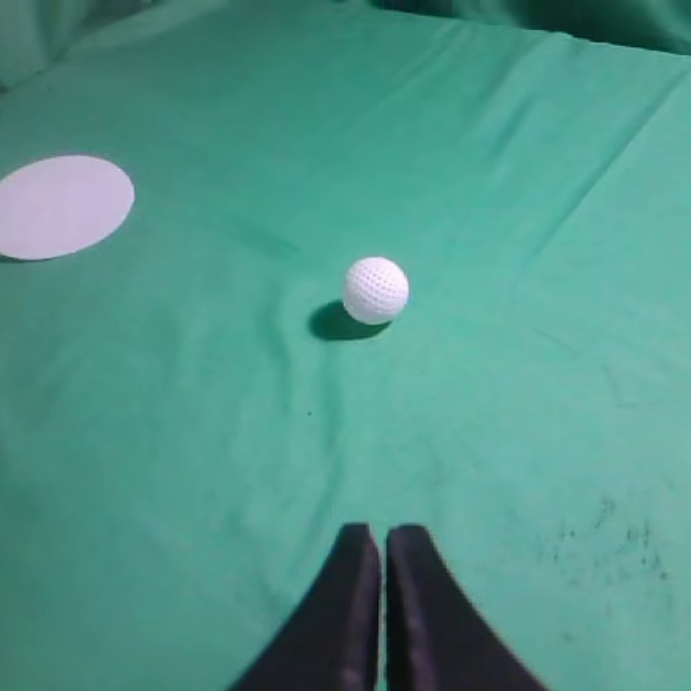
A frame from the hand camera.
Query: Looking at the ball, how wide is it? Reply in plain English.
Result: The real-world width of the ball is close to 4.0 cm.
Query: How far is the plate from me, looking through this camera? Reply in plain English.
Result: From where the picture was taken, the plate is about 61.8 cm away.
